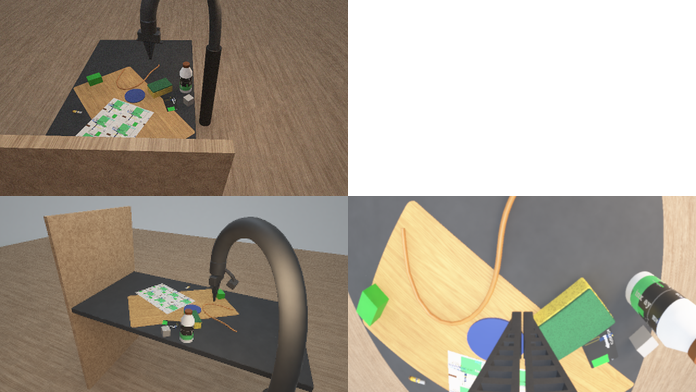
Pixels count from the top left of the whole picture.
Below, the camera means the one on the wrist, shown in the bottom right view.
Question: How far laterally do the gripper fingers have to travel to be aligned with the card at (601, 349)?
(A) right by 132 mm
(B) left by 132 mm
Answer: A

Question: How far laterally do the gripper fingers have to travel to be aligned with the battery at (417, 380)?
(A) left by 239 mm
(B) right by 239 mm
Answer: A

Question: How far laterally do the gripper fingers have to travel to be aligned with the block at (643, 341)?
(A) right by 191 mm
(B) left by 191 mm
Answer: A

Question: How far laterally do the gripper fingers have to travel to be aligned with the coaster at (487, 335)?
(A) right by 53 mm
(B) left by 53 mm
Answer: B

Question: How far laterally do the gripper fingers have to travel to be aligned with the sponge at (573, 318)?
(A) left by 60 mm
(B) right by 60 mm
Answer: B

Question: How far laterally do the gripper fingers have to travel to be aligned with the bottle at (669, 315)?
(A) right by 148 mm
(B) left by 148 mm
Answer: A

